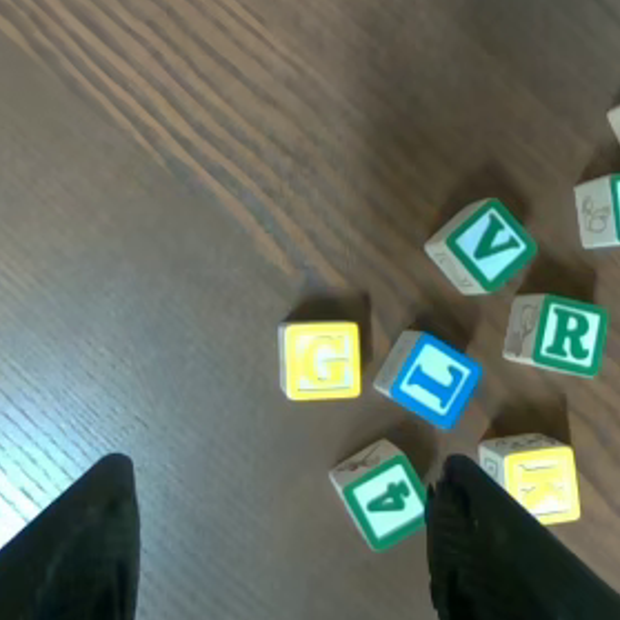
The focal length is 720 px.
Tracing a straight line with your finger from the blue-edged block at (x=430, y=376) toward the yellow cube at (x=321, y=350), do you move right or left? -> Left
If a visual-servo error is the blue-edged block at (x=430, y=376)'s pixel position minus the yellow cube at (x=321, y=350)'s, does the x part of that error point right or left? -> Right
